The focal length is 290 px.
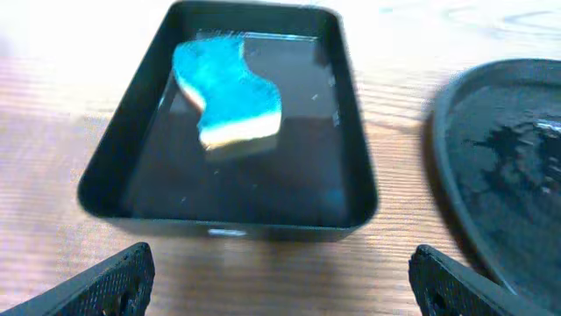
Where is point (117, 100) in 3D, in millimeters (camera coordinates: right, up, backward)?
(-159, 56, -272)

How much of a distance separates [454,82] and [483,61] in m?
0.121

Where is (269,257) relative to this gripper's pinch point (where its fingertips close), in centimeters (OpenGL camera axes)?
(-0.8, -3.4, -9.8)

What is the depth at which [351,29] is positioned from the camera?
1.257 ft

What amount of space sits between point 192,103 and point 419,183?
21.8cm

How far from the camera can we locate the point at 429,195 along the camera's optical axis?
23.4 cm

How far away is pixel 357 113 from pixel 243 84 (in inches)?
4.00

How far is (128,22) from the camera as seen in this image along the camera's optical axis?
356 millimetres

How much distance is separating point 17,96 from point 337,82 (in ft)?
1.015

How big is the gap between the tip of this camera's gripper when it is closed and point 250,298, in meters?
0.101

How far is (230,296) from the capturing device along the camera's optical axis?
17.8 centimetres

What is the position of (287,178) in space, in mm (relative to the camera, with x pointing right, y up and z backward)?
(4, -16, -231)

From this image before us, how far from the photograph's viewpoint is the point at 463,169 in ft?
0.806

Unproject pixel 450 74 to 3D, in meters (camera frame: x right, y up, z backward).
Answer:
(0.201, 0.101, -0.339)

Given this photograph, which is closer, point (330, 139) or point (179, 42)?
point (330, 139)

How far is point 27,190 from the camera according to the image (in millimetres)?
209

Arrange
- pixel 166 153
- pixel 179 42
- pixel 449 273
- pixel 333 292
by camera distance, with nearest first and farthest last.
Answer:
pixel 449 273, pixel 333 292, pixel 166 153, pixel 179 42

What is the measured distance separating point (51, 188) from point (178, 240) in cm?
11.0

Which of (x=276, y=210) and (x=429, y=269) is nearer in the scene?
(x=429, y=269)

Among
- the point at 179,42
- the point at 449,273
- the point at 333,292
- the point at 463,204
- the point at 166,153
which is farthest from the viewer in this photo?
the point at 179,42

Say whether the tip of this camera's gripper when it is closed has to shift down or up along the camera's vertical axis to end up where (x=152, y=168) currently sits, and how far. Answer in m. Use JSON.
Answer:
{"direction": "up", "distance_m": 0.026}

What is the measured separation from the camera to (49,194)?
0.209 metres

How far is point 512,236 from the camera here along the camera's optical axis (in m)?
0.213

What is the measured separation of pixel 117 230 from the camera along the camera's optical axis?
0.646ft

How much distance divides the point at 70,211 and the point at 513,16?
62.7 cm

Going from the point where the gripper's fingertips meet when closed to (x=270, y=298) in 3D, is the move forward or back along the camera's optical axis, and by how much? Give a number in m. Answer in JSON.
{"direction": "forward", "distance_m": 0.084}

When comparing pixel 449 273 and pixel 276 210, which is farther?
pixel 276 210
